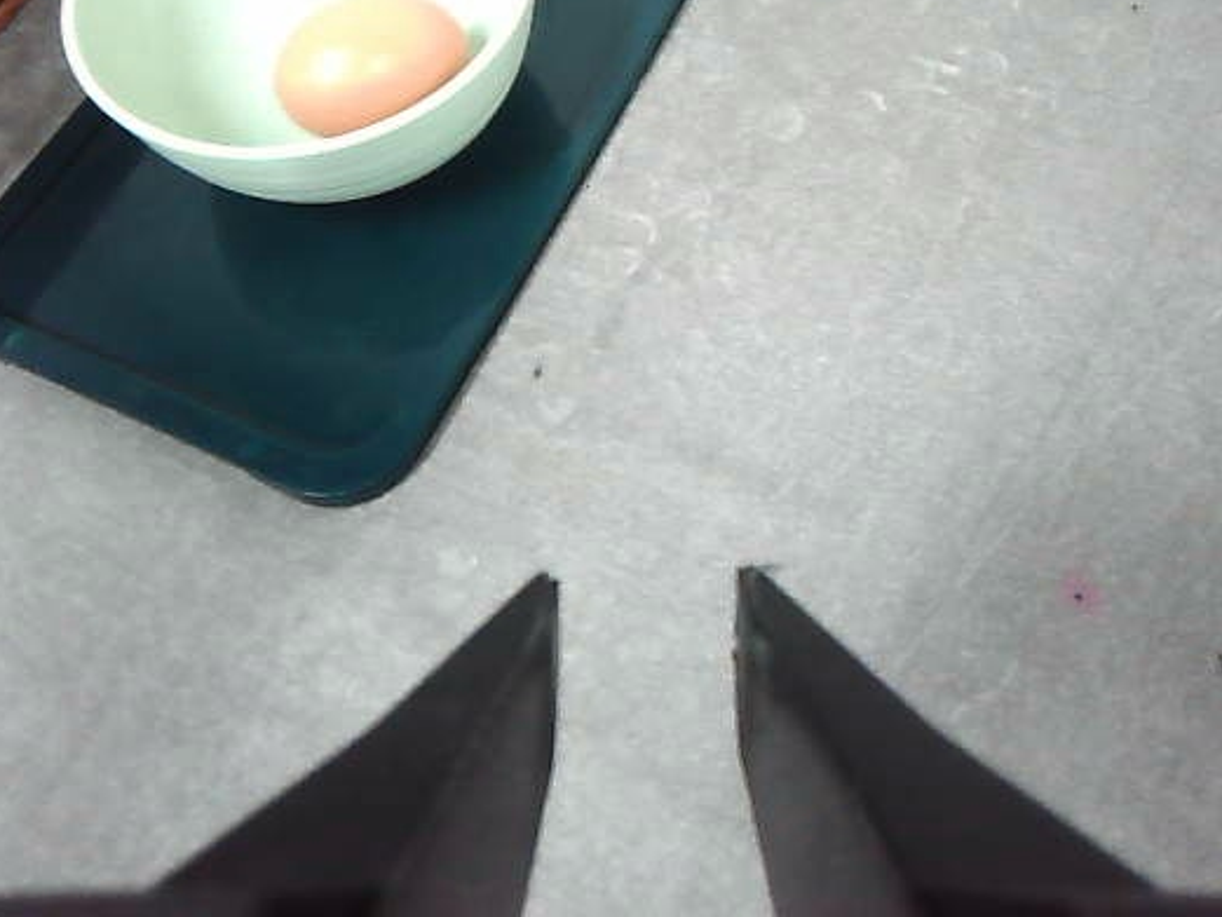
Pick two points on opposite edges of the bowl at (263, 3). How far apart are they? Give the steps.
Actual size ≈ 13.1 cm
Edge pixels: (62, 3), (533, 3)
Apparent size = 533 - 62 = 471 px
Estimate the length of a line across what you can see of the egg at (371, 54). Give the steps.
Actual size ≈ 5.7 cm
Edge pixels: (280, 100), (448, 16)
Apparent size = √((448 - 280)² + (100 - 16)²) = 188 px
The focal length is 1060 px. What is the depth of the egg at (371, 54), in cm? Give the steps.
Distance from the camera = focal length × actual size / apparent size = 1060 × 5.7 / 188 = 32.1 cm
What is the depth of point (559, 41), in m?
0.362
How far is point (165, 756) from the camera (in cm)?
26.7
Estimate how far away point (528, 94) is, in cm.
35.2
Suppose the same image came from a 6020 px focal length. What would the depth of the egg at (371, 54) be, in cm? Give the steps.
Distance from the camera = focal length × actual size / apparent size = 6020 × 5.7 / 188 = 182.5 cm
